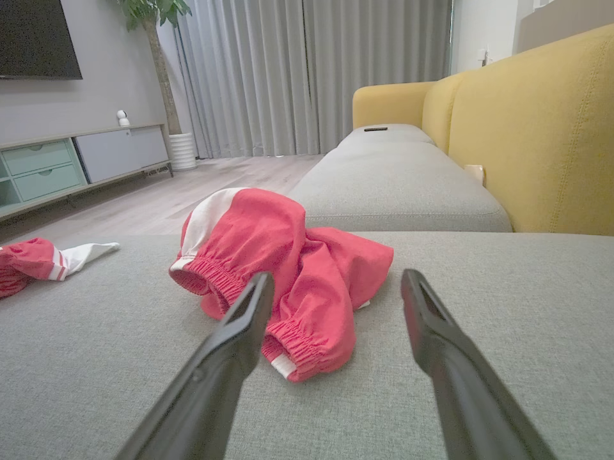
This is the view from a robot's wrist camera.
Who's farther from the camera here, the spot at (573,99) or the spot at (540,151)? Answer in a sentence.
Comparing how far the spot at (573,99) and the spot at (540,151) are from the camera, the farther is the spot at (540,151).
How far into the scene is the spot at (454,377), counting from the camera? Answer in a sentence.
Looking through the camera, the spot at (454,377) is about 0.064 m away.
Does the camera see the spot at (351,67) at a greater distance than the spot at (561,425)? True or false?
True.
